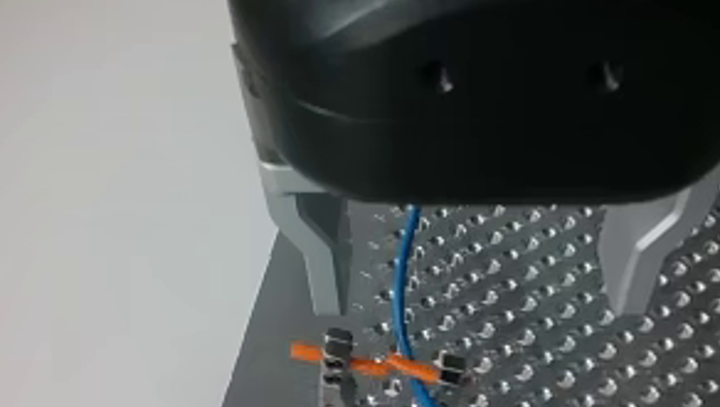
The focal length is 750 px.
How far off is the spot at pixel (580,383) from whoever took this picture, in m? 0.341
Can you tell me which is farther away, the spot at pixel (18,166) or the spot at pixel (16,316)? spot at pixel (18,166)
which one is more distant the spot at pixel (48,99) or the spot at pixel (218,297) spot at pixel (48,99)
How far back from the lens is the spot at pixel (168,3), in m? 0.552
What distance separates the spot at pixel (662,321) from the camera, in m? 0.366
